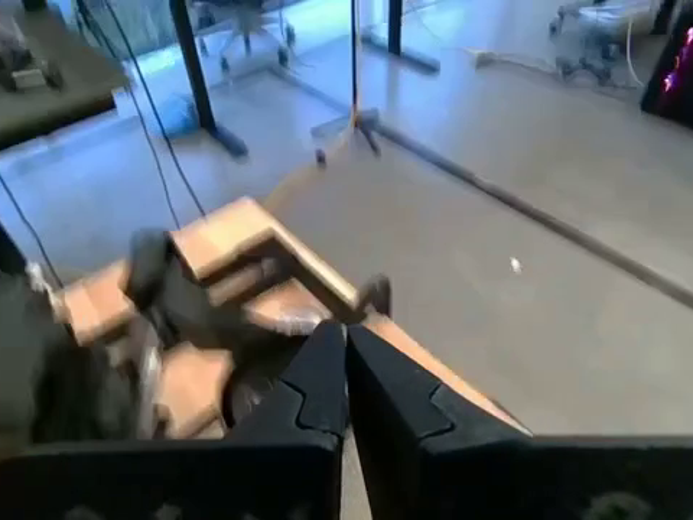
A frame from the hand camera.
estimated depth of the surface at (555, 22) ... 3.24 m.
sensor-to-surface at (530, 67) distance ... 2.92 m.
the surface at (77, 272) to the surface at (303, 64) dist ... 2.05 m.
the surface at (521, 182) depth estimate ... 2.12 m.
